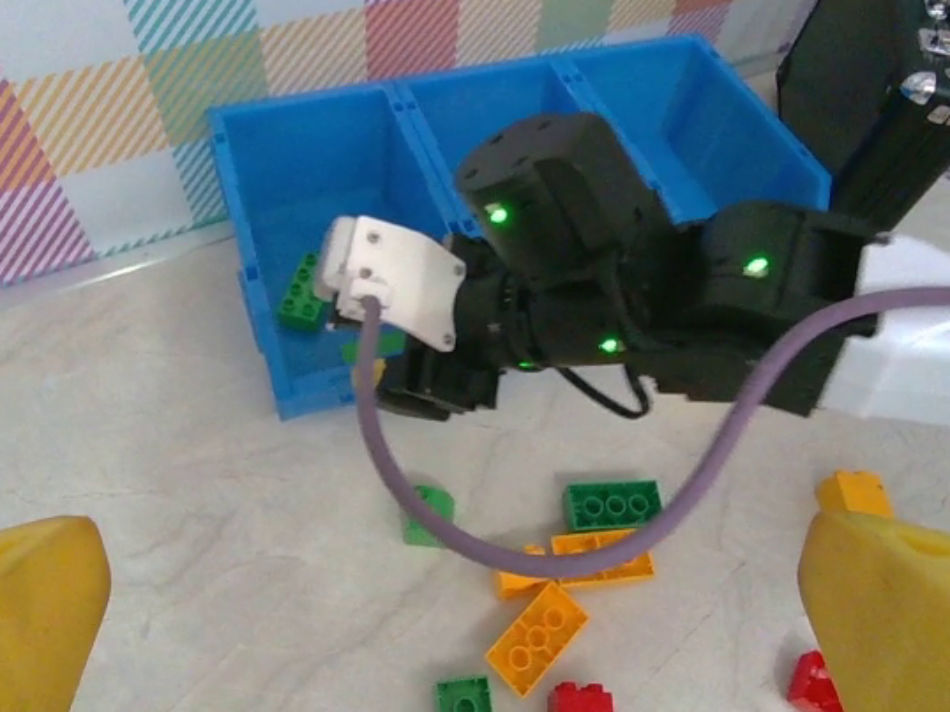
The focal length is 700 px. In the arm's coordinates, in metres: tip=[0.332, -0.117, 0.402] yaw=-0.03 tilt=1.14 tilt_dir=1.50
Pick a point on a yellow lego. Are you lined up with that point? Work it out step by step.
Yellow lego: at (551, 622)
Going straight down, the gripper lands: below the picture
Offset right in the picture ≈ 0.094 m
Offset up in the picture ≈ 0.079 m
Picture right, in the arm's axes = (cos(yaw), sin(yaw)) = (cos(-0.03), sin(-0.03)) = (1.000, -0.030)
Picture up, in the arm's axes = (-sin(yaw), cos(yaw)) = (0.030, 1.000)
Move = offset right × picture right + offset up × picture up = 0.094 × (1.000, -0.030) + 0.079 × (0.030, 1.000) = (0.096, 0.076) m
Target = tip + move = (0.332, -0.117) + (0.096, 0.076) = (0.428, -0.041) m
Length of the move = √(0.096² + 0.076²) = 0.122 m
Lined up (within 0.02 m)? 0.122 ≥ 0.02, so no
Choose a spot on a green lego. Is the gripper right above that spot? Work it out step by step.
Green lego: at (594, 504)
Going straight down, the gripper lands: below the picture
Offset right in the picture ≈ 0.130 m
Offset up in the picture ≈ 0.155 m
Picture right, in the arm's axes = (cos(yaw), sin(yaw)) = (cos(-0.03), sin(-0.03)) = (1.000, -0.030)
Picture up, in the arm's axes = (-sin(yaw), cos(yaw)) = (0.030, 1.000)
Move = offset right × picture right + offset up × picture up = 0.130 × (1.000, -0.030) + 0.155 × (0.030, 1.000) = (0.135, 0.151) m
Target = tip + move = (0.332, -0.117) + (0.135, 0.151) = (0.467, 0.034) m
Length of the move = √(0.135² + 0.151²) = 0.203 m
Lined up (within 0.02 m)? 0.203 ≥ 0.02, so no
